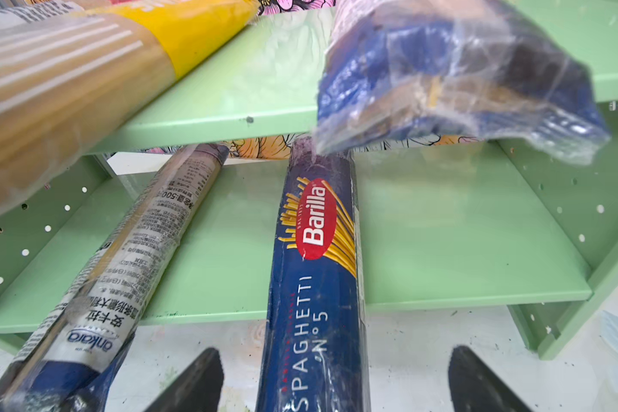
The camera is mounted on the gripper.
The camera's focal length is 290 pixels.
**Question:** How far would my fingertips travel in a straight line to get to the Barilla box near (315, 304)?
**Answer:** Approximately 8.1 cm

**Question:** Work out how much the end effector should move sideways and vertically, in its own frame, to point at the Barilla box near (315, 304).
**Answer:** 1.1 cm to the left / 4.4 cm down

